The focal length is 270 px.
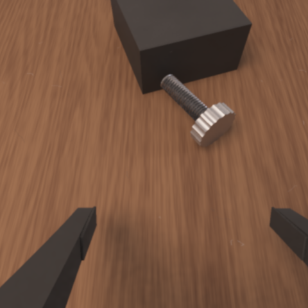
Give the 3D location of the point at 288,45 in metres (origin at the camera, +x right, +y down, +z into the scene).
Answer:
(0.111, -0.090, 0.227)

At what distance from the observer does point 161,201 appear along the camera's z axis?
161 millimetres

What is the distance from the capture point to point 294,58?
0.219 metres

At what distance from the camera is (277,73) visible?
0.692 feet

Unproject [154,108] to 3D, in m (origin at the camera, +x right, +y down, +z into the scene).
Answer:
(0.000, -0.033, 0.195)

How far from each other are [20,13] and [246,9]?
0.211 meters

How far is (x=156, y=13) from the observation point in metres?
0.183

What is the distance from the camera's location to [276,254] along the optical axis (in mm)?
146

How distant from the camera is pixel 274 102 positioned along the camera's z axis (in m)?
0.197

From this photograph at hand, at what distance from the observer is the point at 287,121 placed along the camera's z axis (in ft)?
0.618

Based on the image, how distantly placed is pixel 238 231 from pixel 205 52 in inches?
4.65

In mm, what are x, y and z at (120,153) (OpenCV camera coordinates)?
(-22, -1, 177)

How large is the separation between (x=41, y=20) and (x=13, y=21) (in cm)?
2.5

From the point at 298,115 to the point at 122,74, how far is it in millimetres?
132

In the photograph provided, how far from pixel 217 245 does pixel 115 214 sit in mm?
59

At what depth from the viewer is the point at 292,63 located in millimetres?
216

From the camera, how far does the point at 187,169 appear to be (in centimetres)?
17.1

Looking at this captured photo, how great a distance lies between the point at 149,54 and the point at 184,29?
29mm

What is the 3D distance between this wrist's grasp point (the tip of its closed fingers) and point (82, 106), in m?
0.113
